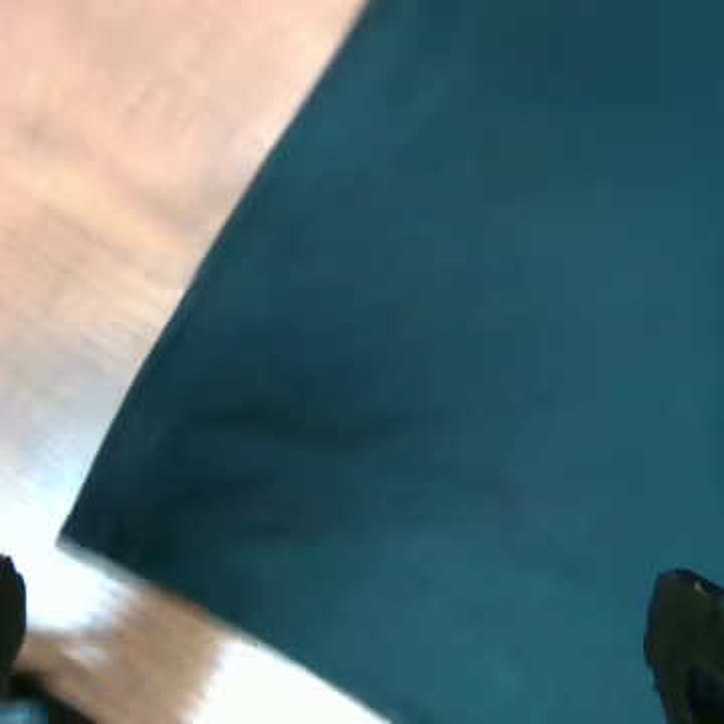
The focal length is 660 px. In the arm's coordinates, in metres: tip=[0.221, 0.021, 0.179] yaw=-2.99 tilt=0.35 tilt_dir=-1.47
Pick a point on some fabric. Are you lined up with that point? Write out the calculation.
Fabric: at (568, 352)
Spot straight below the gripper: (330, 394)
Gap right in the picture ≈ 0.103 m
Gap up in the picture ≈ 0.019 m
Picture right, in the arm's axes = (cos(yaw), sin(yaw)) = (cos(-2.99), sin(-2.99)) = (-0.989, -0.151)
Picture up, in the arm's axes = (-sin(yaw), cos(yaw)) = (0.151, -0.989)
Move = gap right × picture right + gap up × picture up = 0.103 × (-0.989, -0.151) + 0.019 × (0.151, -0.989) = (-0.099, -0.034) m
Target = tip + move = (0.221, 0.021) + (-0.099, -0.034) = (0.122, -0.013) m
Distance to move = √((-0.099)² + (-0.034)²) = 0.105 m
Lined up (within 0.02 m)? 0.105 ≥ 0.02, so no
